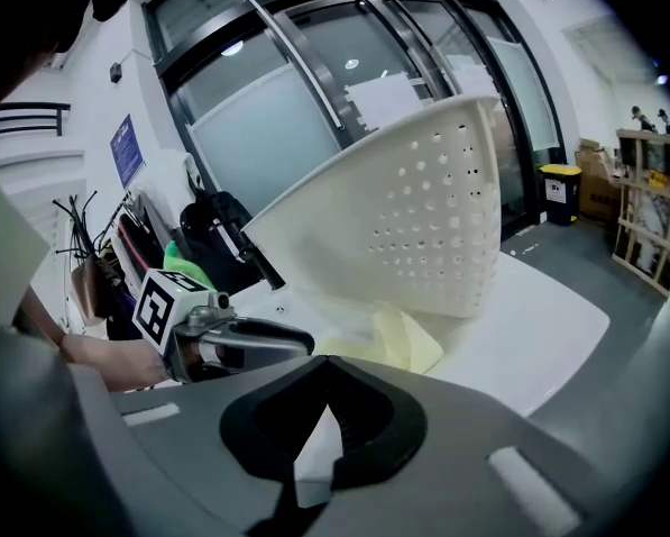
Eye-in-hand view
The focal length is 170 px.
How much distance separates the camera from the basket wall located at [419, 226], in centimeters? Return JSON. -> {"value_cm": 9.5}
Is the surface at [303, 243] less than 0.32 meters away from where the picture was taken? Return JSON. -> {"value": true}
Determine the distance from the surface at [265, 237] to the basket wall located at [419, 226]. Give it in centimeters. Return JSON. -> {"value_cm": 21.0}
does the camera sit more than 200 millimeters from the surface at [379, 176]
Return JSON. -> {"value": false}
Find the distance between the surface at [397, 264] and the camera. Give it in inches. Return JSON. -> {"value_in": 5.0}
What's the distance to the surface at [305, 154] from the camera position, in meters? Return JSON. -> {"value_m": 1.001}
